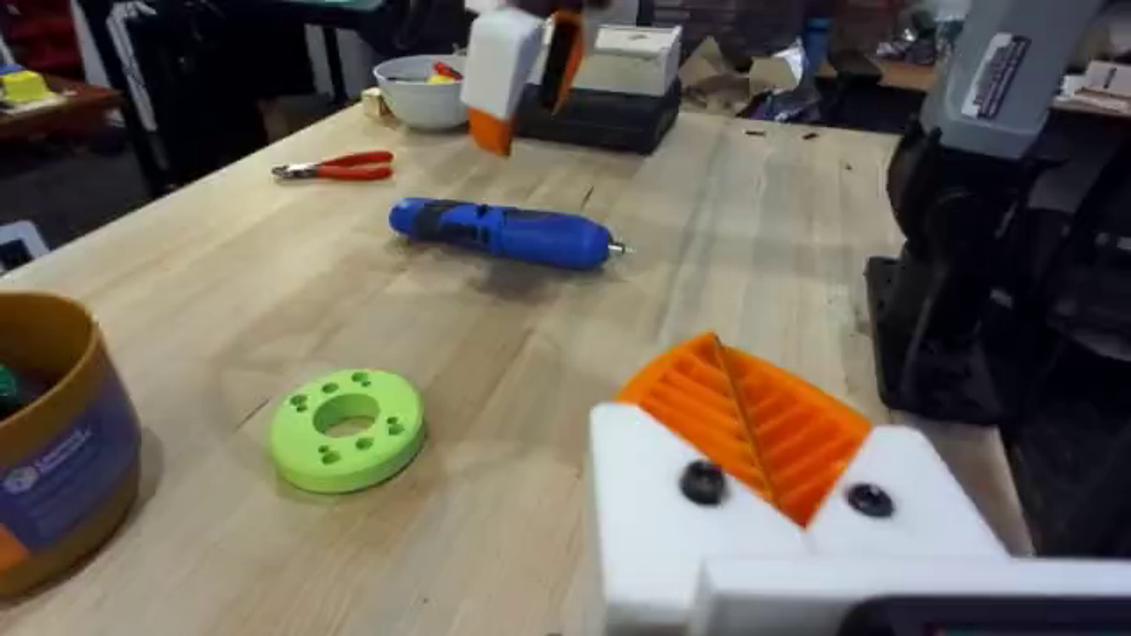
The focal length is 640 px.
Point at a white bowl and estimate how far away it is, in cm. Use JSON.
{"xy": [426, 105], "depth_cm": 81.2}
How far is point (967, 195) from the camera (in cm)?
37.4
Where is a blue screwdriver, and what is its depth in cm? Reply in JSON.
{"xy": [555, 239], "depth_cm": 53.7}
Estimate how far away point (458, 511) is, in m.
0.349
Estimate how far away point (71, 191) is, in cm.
294.7
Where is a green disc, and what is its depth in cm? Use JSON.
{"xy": [359, 396], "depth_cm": 39.7}
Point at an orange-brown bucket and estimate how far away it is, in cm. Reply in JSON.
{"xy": [68, 435], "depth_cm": 28.7}
